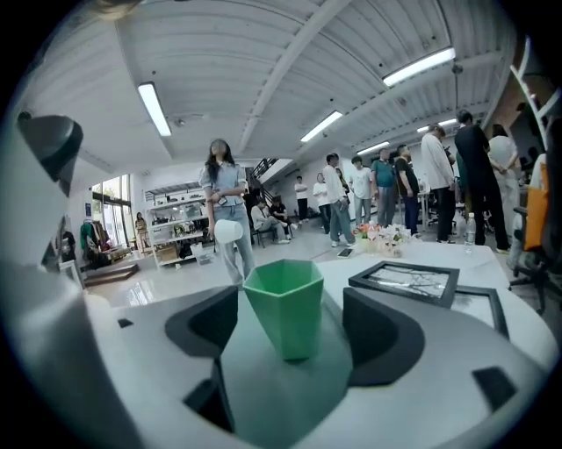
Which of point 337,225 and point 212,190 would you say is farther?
point 337,225

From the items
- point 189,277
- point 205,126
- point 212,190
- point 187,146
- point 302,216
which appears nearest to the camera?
point 212,190

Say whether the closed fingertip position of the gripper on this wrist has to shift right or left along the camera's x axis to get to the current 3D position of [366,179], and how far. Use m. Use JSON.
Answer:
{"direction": "right", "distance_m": 1.914}

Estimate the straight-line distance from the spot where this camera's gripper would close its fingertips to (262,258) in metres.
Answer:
2.714

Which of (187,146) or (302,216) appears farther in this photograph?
(302,216)

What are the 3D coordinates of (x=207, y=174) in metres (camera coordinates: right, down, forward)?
(-0.692, -0.443, 1.073)

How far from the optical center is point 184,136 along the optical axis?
2459mm

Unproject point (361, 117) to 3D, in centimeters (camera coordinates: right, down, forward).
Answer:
(216.3, -294.7, 279.6)

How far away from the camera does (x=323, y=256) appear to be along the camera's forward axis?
225.7 centimetres

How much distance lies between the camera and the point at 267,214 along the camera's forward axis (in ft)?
11.889

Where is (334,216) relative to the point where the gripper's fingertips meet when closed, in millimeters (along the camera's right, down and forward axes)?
(970, -193, 2330)

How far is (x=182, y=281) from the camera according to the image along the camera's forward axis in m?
1.887

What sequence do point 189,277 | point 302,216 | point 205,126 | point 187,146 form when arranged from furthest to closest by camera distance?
1. point 302,216
2. point 187,146
3. point 205,126
4. point 189,277

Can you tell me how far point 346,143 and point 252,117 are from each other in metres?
3.859

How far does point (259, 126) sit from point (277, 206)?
232.7cm

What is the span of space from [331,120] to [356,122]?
147.6 cm

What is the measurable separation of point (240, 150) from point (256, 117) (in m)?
1.660

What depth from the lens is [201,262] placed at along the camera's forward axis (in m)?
2.662

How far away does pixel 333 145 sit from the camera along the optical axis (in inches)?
179.21

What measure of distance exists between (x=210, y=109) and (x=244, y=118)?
2.671 feet

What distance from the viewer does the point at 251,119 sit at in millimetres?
2454

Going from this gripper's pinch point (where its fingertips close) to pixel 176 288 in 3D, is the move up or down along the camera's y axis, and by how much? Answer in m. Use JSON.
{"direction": "down", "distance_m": 0.992}

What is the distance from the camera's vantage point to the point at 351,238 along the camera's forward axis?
2.251 metres

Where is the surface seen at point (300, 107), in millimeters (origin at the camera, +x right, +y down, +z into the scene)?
(380, -2586, 2380)

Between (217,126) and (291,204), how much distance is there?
15.246 feet

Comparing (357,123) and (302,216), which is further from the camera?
(302,216)

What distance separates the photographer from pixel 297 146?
14.316ft
